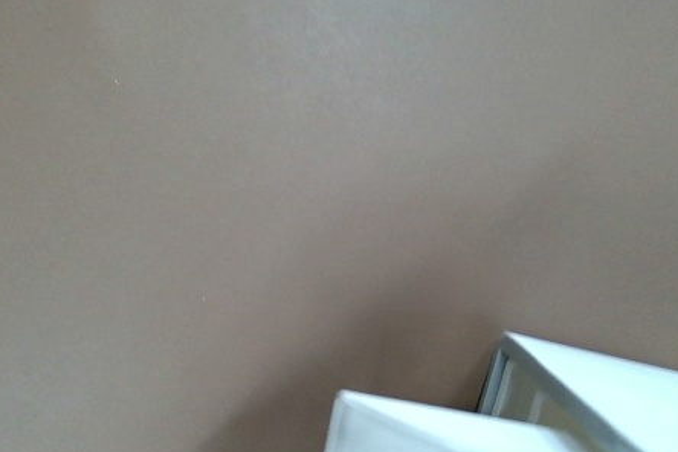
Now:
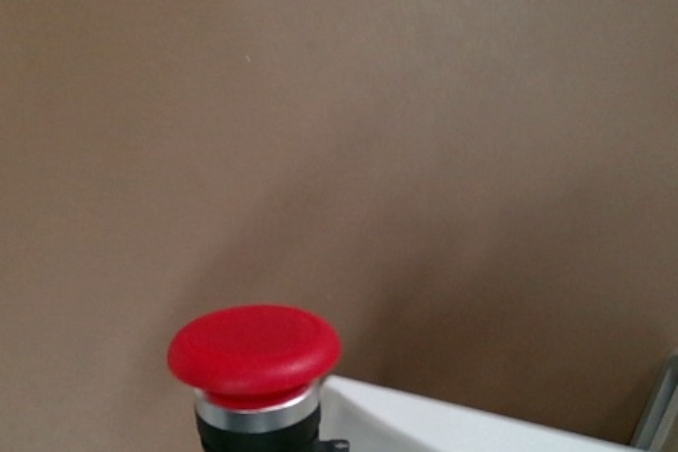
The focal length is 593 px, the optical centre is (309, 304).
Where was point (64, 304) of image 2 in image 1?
out of view
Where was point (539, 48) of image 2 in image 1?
[374, 75]
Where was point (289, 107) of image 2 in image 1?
[157, 126]
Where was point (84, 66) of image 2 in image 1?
out of view
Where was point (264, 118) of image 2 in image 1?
[135, 136]
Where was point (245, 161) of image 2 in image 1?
[118, 175]
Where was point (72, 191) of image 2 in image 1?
out of view
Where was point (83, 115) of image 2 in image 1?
out of view
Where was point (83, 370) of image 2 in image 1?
out of view
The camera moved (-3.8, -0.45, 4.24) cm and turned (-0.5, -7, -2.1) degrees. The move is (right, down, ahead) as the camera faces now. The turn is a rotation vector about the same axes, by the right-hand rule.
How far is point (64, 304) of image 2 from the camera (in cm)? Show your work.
In image 1: out of view, so can't triangulate
Depth by eye ≈ 45.6 cm
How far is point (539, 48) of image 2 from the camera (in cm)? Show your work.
In image 1: (374, 75)
Lens distortion: small
With the camera's turn undone = (374, 75) rotated by (0.5, 7, 2.1) degrees = (458, 68)
Disparity in x = 458 − 539 = -81 px
Pixels from centre = 458 − 309 = 149 px
Depth = (focal length × move right − pixels from centre × move ahead) / disparity = (593 × (-3.8) − 149 × 4.24) / (-81) = (-2253.4 − 631.76) / (-81) = -2885.16 / (-81) = 35.6 cm
